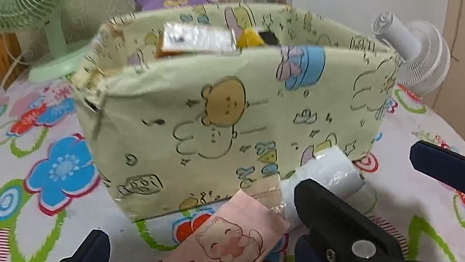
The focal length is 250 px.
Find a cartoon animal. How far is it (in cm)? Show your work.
Location: (223, 241)
Opposite edges: (217, 259), (239, 226)
Size in the image = √((239 − 217)² + (259 − 226)²) = 40 px
Real size ≈ 2.1 cm
Depth = focal length × real size ÷ size in the image = 250 × 2.1 ÷ 40 = 13.1 cm
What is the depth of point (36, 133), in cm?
23.9
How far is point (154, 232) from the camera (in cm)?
14.9
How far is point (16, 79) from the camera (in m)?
0.40
